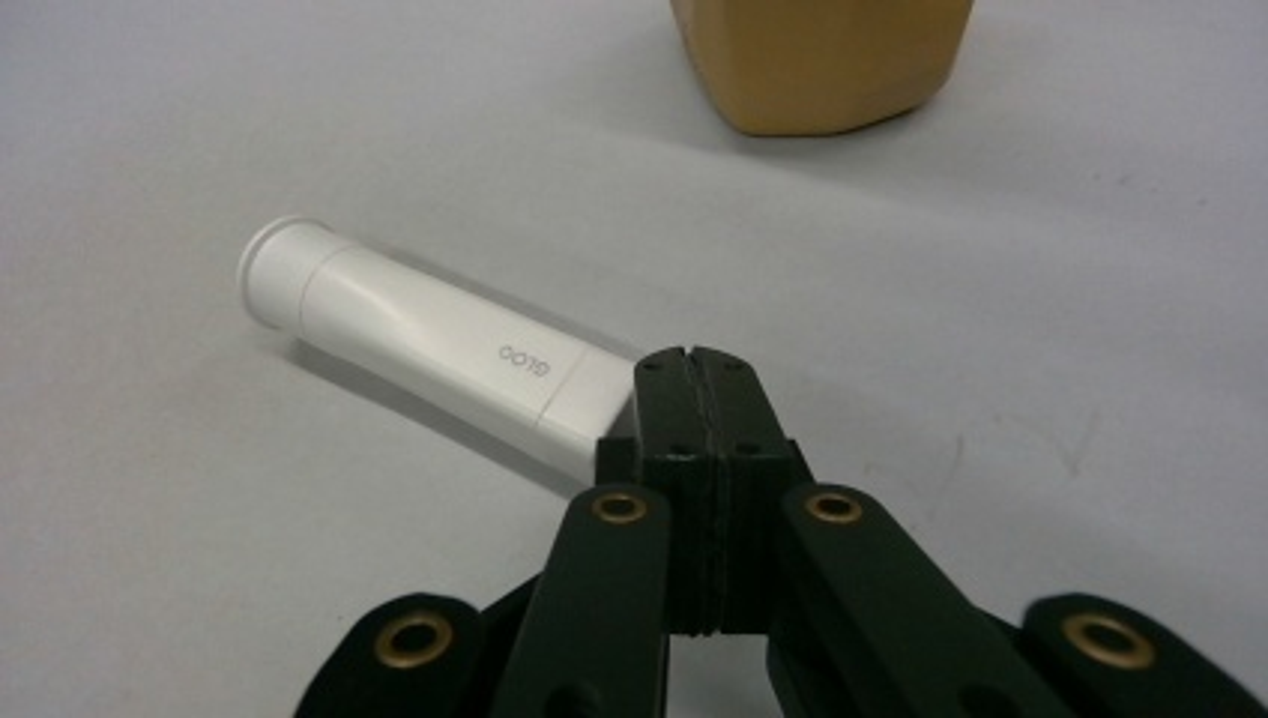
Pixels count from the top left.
the white tube seen at (512, 375) aperture needed = 0.02 metres.
the white tube seen at (512, 375) z distance from camera = 0.12 metres.
